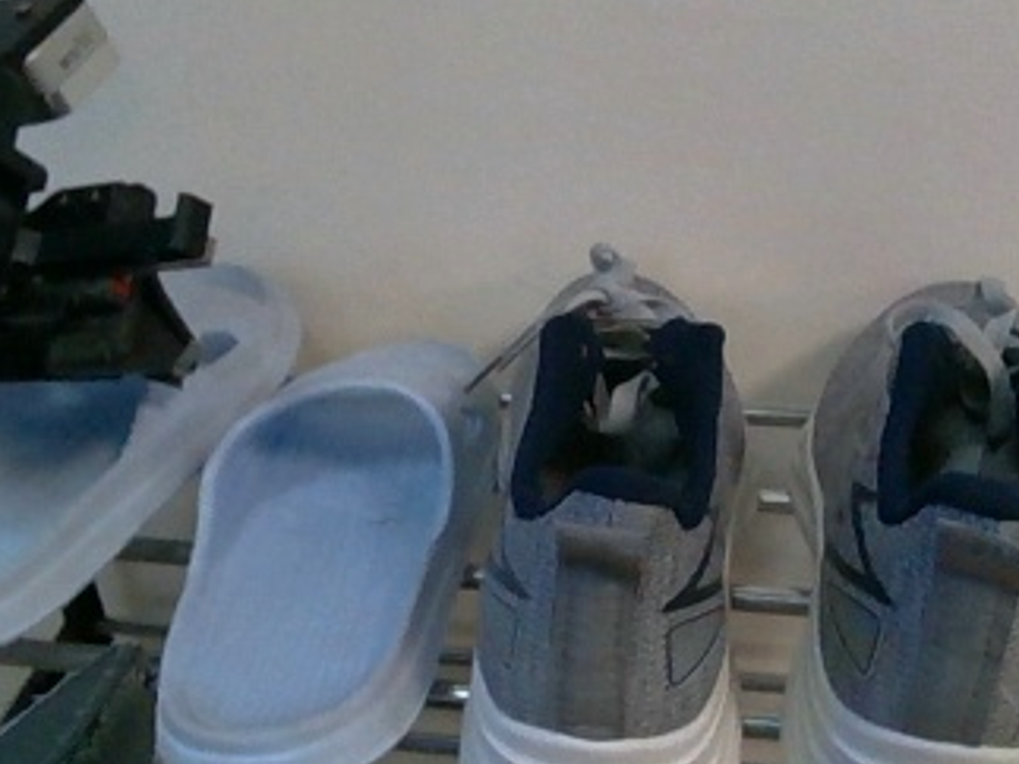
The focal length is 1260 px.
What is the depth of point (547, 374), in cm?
42.8
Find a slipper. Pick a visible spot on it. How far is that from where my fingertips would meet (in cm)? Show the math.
Where the fingertips would meet: pixel (673, 692), depth ≈ 10.0 cm
Slipper: pixel (345, 490), depth ≈ 51.8 cm
Forward = object depth - fingertip depth = 51.8 - 10.0 = 41.8 cm
Right of the fingertips ≈ -10.2 cm
Down from the fingertips ≈ 1.1 cm
Straight-line distance = sqrt(forward^2 + right^2 + down^2) = sqrt(41.8^2 + (-10.2)^2 + 1.1^2) = 43.0 cm
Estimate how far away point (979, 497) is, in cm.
34.6
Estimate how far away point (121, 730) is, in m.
0.092
